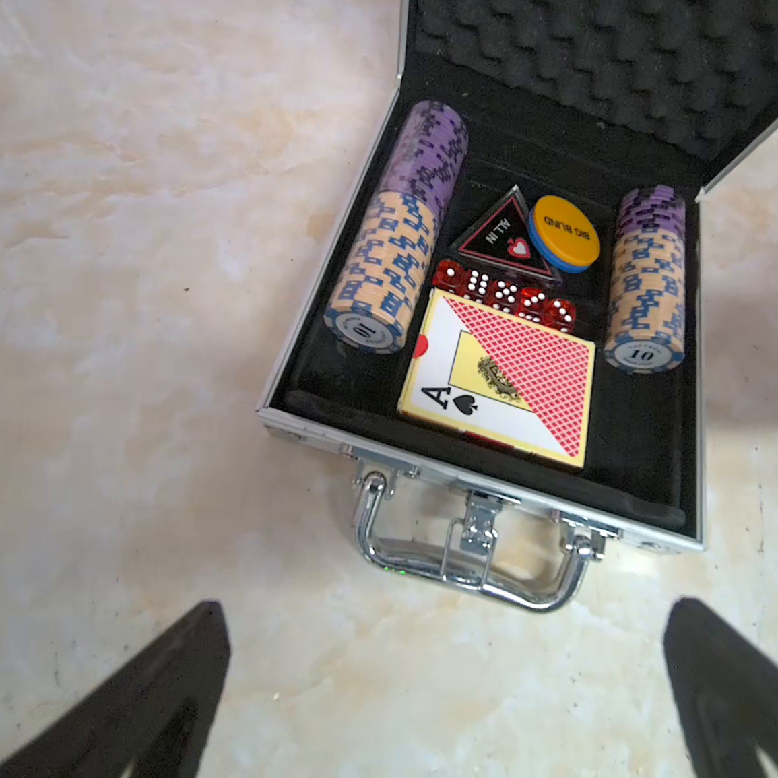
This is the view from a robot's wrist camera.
forward reach from the jaw tips to the lid at (688, 58): 214 millimetres
wrist image vertical delta from the gripper's centerline to the lid at (688, 58): 117 millimetres up
lateral correction for the lid at (688, 58): right
